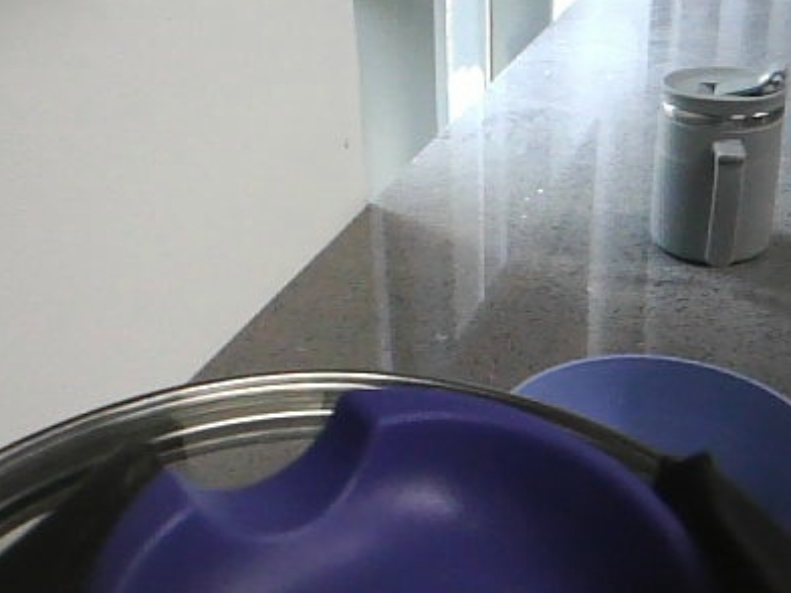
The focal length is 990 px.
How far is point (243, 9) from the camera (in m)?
0.58
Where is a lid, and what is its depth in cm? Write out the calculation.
Position in the image: (717, 91)
Edge pixels: (664, 92), (783, 92)
Size in the image = 783 - 664 = 119 px
Real size ≈ 7.7 cm
Depth = focal length · real size / size in the image = 990 · 7.7 / 119 = 64.1 cm
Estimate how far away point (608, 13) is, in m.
1.40
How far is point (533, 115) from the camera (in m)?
1.00
